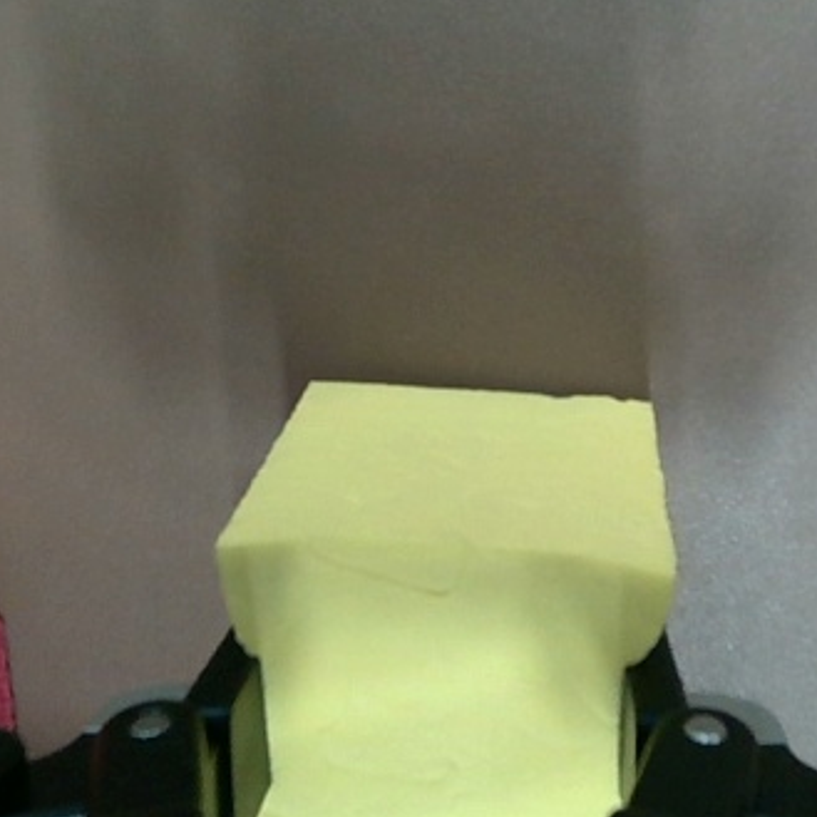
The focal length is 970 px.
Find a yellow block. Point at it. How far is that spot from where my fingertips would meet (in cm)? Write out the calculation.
Where the fingertips would meet: at (453, 675), depth ≈ 16.4 cm
Yellow block: at (448, 567), depth ≈ 12.7 cm
Ahead = object depth - fingertip depth = 12.7 - 16.4 = -3.7 cm
Right of the fingertips ≈ 0.2 cm
Down from the fingertips ≈ -2.8 cm
Straight-line distance = √(ahead² + right² + down²) = √((-3.7)² + 0.2² + (-2.8)²) = 4.6 cm
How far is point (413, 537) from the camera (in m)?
0.128
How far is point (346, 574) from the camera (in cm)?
12.8
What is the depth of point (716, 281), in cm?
17.5
